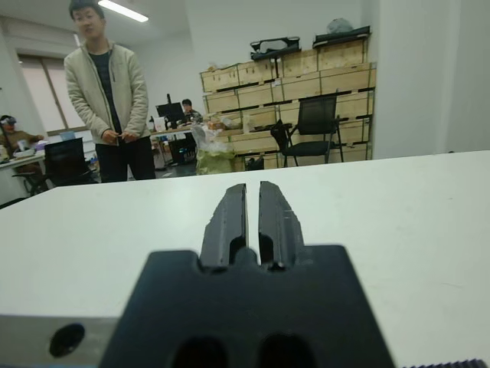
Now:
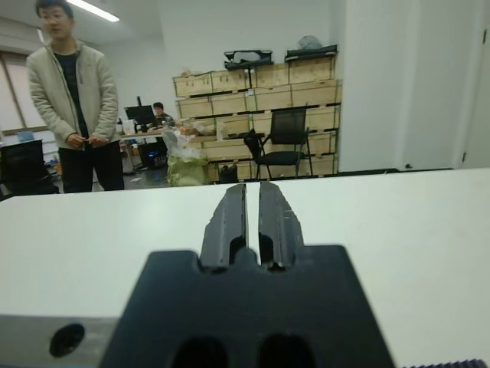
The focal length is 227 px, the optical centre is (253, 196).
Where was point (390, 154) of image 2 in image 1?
[431, 141]
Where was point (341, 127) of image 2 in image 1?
[375, 113]
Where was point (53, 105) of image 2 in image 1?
[89, 103]
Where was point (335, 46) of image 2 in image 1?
[368, 27]
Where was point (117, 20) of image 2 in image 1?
[146, 20]
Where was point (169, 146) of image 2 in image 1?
[198, 140]
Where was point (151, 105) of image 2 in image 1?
[180, 102]
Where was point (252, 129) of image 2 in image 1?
[279, 121]
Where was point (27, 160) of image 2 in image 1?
[69, 157]
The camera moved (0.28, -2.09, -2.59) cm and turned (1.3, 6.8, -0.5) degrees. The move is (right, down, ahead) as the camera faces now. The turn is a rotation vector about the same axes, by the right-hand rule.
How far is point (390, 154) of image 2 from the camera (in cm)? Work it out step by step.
Match in image 1: (431, 141)
Lens distortion: small
With the camera's turn undone = (431, 141) rotated by (-1.3, -6.8, 0.5) degrees = (391, 152)
Shift in y = 152 - 154 = -2 px, too small to triangulate
Estimated depth ≈ 266.5 cm
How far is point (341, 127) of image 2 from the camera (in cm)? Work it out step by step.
Match in image 1: (375, 113)
Lens distortion: small
With the camera's turn undone = (375, 113) rotated by (-1.3, -6.8, 0.5) degrees = (342, 124)
Shift in y = 124 - 127 = -3 px, too small to triangulate
Estimated depth ≈ 266.8 cm
